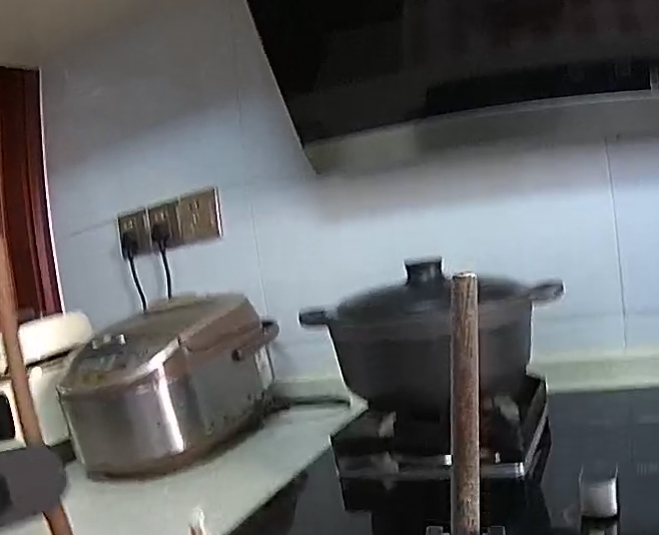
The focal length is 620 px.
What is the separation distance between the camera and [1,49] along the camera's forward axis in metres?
1.183

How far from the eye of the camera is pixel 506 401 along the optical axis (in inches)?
24.79

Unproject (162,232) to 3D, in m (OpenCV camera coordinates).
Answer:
(-0.333, -0.077, 1.207)

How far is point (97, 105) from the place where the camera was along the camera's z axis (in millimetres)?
1272

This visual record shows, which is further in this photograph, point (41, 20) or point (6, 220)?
point (6, 220)

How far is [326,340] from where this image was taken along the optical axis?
3.552 ft

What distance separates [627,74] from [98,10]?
1003 millimetres

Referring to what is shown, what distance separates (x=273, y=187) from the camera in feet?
3.609

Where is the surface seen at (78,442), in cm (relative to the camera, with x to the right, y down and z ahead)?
(-37.7, 23.3, 83.1)

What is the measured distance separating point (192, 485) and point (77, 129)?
908 mm

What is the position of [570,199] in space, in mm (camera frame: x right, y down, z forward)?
(359, -112, 890)

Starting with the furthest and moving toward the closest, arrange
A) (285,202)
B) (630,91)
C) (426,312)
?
(285,202) → (630,91) → (426,312)

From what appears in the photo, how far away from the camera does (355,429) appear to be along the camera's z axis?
664 mm

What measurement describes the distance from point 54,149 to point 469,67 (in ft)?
3.269

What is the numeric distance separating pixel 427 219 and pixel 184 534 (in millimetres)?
612

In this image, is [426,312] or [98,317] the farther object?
[98,317]

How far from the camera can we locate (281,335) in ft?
3.675

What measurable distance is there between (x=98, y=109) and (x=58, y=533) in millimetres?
1278

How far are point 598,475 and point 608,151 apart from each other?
572 millimetres

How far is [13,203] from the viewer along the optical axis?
1.336m

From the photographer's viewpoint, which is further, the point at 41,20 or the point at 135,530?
the point at 41,20

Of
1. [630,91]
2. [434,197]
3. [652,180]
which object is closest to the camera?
[630,91]

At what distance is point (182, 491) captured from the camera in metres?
0.728
